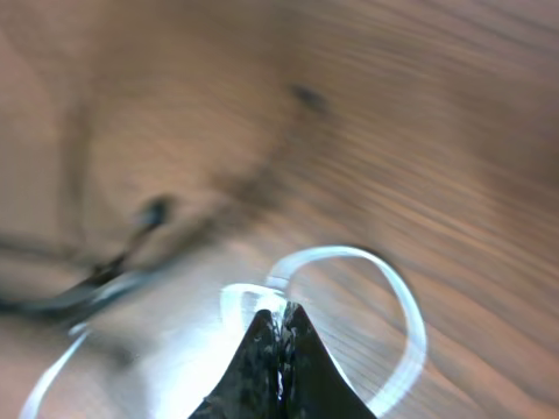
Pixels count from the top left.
Operator: Okay, pixel (x=280, y=357) versus pixel (x=507, y=87): which one's closer to the camera?
Robot: pixel (x=280, y=357)
Operator: which one closer to camera, pixel (x=525, y=196) or pixel (x=257, y=83)?
Robot: pixel (x=525, y=196)
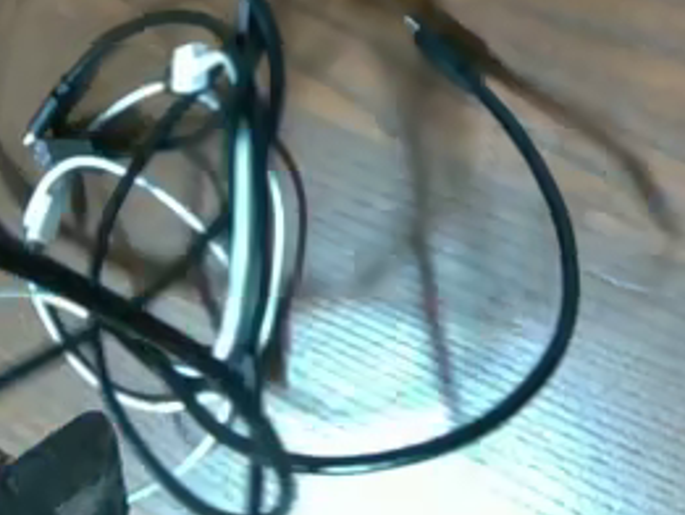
Operator: Okay, pixel (x=429, y=287) versus pixel (x=169, y=440): which one's closer to the camera?
Robot: pixel (x=429, y=287)
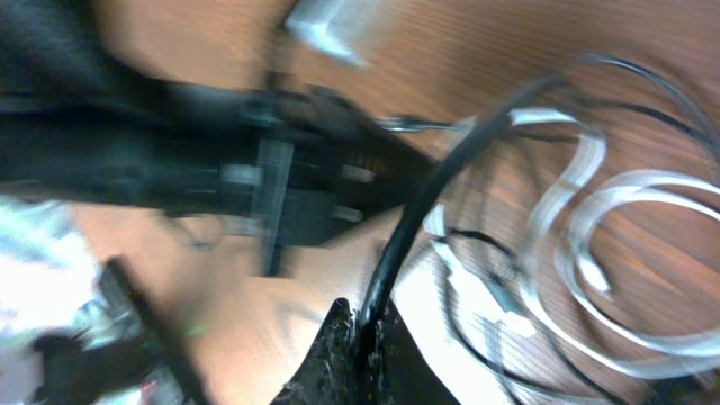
Operator: Okay, pixel (x=95, y=317) versus pixel (x=314, y=278): which one's closer to the camera?
Robot: pixel (x=314, y=278)
